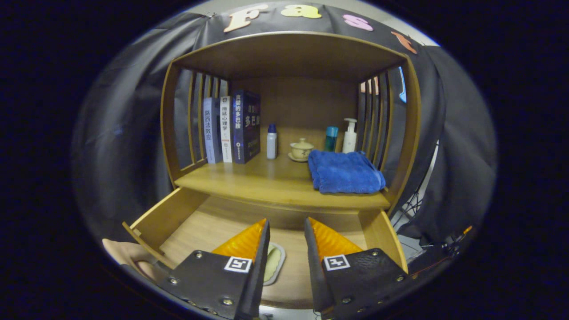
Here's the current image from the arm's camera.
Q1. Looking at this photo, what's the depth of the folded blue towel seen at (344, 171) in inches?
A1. 11.9 in.

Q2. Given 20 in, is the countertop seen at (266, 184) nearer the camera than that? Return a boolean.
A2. True

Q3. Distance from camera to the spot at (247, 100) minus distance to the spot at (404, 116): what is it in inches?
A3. -3.6 in.

